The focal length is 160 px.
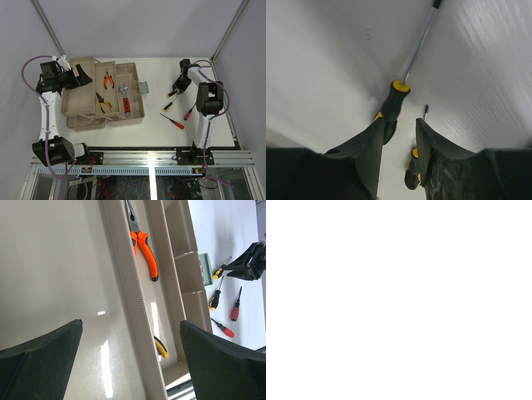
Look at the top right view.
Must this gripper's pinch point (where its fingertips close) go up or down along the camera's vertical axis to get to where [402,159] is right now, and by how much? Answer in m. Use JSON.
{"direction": "down", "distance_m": 0.065}

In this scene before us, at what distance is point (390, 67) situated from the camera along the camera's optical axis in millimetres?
140

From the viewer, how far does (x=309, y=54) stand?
0.143m

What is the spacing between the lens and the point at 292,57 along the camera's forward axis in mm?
147

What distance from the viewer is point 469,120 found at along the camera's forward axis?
16.7 centimetres

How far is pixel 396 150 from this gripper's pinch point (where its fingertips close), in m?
0.088

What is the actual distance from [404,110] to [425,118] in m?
0.024

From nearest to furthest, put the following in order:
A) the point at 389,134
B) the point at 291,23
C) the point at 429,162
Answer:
the point at 429,162 → the point at 291,23 → the point at 389,134

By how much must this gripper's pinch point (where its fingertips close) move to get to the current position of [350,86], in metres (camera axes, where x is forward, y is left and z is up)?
(0.011, 0.049, 0.033)

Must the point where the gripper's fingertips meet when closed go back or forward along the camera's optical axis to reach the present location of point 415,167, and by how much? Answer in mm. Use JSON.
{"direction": "forward", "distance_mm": 65}

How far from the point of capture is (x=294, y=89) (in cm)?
17.3

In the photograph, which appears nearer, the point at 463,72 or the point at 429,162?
the point at 429,162

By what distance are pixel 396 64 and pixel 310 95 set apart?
0.344 ft

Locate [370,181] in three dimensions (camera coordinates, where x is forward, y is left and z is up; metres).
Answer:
(0.085, 0.016, -0.041)

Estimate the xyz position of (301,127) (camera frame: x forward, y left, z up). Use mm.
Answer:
(219, 135, -35)

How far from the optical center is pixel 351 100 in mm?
172

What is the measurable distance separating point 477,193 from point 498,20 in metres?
0.112

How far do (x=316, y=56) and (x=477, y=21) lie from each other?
13.2 cm

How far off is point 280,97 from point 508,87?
23.6cm

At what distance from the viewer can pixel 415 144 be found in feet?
0.682

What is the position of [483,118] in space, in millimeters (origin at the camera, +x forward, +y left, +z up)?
(163, -84, -16)

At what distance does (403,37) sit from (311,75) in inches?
3.86

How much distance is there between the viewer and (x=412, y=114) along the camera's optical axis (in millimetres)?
173

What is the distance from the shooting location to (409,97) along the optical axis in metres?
0.158

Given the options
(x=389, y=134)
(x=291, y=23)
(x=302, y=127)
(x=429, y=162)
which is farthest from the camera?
(x=302, y=127)

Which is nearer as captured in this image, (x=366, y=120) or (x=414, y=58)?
(x=414, y=58)

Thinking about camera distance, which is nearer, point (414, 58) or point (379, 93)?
point (414, 58)
